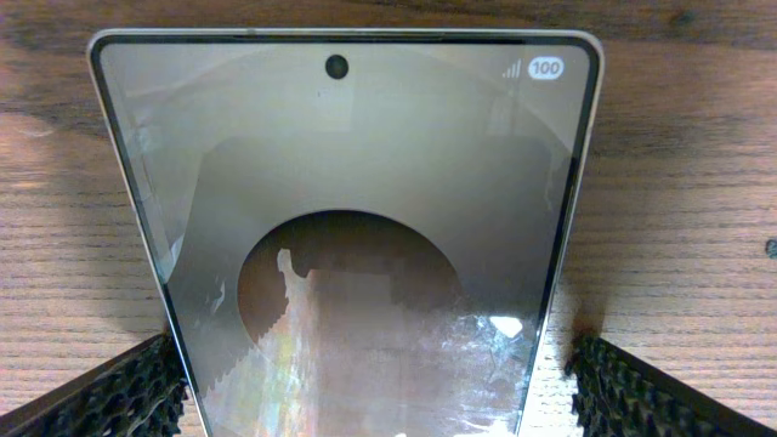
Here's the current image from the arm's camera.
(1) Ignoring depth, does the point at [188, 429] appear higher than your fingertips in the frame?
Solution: No.
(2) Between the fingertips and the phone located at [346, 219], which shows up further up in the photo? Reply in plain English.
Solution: In the photo, the phone located at [346, 219] appears further up.
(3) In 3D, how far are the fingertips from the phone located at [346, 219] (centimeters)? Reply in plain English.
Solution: The separation between the fingertips and the phone located at [346, 219] measures 4.0 cm.
